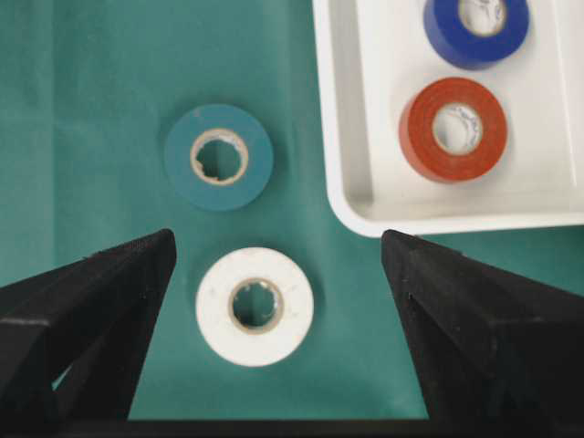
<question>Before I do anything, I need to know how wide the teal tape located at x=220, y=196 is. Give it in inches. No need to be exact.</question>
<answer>3</answer>
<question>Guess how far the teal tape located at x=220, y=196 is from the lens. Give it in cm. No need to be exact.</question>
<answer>38</answer>
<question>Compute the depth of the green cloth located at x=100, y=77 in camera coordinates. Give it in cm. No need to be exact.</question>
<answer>39</answer>
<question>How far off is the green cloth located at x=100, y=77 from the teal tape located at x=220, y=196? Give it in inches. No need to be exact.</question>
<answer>4</answer>
